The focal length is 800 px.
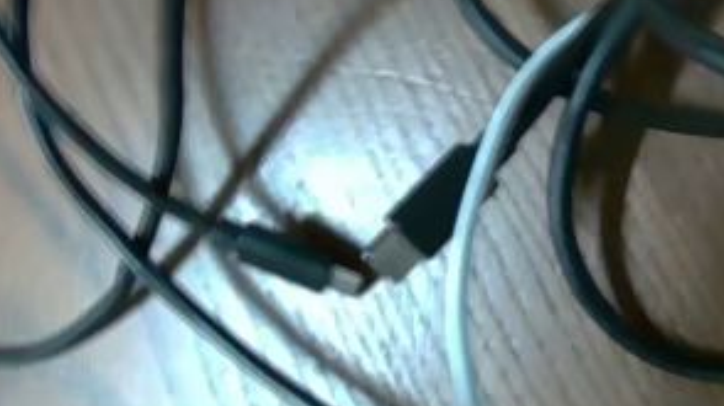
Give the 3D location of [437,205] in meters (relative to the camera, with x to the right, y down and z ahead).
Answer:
(0.015, 0.001, 0.159)

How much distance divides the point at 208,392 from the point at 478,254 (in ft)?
0.257

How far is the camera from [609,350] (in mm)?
152

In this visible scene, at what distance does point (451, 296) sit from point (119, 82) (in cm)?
10.0

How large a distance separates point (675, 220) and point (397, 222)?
5.4 cm

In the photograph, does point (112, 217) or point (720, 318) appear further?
point (112, 217)

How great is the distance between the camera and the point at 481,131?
0.529 ft

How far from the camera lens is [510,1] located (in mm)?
158

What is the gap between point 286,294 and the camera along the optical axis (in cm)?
18.5

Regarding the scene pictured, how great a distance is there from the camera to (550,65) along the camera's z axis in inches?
5.73

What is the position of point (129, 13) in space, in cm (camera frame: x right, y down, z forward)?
(-5.5, -4.6, 20.2)

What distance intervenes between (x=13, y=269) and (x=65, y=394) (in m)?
0.037

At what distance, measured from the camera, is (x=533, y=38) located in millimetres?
156

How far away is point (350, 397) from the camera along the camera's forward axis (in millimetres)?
179

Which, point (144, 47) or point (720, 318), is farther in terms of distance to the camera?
point (144, 47)

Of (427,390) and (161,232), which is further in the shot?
(161,232)

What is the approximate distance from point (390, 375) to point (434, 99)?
0.060 m

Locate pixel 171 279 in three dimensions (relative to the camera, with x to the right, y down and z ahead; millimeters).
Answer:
(-46, 19, 200)

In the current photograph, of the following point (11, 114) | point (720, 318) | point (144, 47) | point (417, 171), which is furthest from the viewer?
point (11, 114)

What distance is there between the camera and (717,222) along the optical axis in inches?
5.58

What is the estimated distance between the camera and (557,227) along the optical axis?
14.9 cm

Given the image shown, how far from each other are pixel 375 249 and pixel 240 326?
0.140 ft

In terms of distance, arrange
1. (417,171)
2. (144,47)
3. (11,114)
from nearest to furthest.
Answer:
1. (417,171)
2. (144,47)
3. (11,114)
